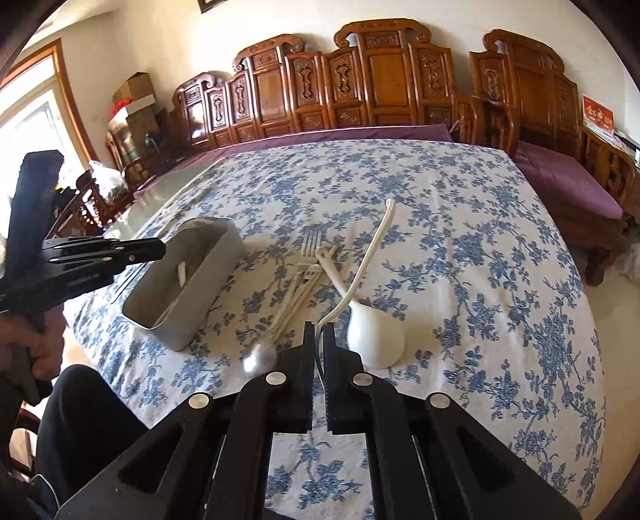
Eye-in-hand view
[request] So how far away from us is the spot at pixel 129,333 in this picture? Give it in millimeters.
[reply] 306
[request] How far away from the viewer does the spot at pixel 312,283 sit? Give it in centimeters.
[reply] 30.3
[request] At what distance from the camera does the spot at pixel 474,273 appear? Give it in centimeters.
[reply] 26.1
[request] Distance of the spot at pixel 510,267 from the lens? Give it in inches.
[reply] 9.9
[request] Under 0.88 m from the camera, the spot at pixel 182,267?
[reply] yes
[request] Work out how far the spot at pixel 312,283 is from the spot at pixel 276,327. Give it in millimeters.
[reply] 72
